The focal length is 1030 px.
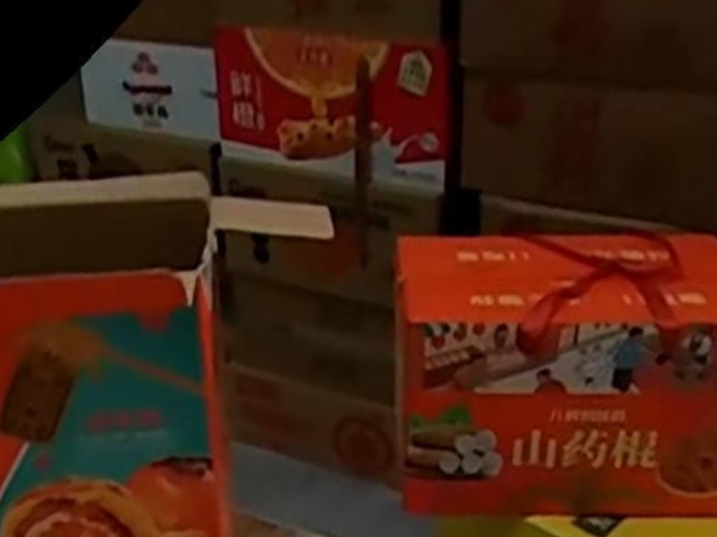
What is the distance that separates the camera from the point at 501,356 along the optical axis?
3.888 feet

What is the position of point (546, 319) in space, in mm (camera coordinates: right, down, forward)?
(213, 58, 1178)

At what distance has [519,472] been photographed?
1.216 metres

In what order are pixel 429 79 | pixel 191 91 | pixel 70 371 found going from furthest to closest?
pixel 191 91 → pixel 429 79 → pixel 70 371

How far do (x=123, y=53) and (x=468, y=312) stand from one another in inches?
44.81

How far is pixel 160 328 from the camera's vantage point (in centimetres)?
60.9

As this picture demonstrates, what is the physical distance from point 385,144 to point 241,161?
32.5 cm

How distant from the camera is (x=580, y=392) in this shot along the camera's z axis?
119.6 centimetres

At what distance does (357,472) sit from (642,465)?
3.108 feet

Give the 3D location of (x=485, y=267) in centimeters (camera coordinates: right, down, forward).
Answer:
(16.2, -0.2, 132.8)

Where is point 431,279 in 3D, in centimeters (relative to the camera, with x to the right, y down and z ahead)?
(9.0, 1.4, 128.9)

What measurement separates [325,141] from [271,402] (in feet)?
1.941

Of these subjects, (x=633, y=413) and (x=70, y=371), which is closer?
(x=70, y=371)

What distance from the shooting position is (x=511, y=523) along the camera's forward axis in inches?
49.71

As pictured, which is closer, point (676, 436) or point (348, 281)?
point (676, 436)

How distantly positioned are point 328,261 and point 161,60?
0.524 metres

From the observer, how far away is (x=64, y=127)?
2186 millimetres

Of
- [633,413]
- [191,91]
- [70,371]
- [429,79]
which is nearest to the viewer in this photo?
[70,371]

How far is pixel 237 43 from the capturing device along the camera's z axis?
75.62 inches

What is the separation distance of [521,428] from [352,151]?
778 mm

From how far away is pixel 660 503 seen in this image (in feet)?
4.061

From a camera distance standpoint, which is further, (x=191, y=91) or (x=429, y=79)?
(x=191, y=91)

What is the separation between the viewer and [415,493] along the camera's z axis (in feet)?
4.228
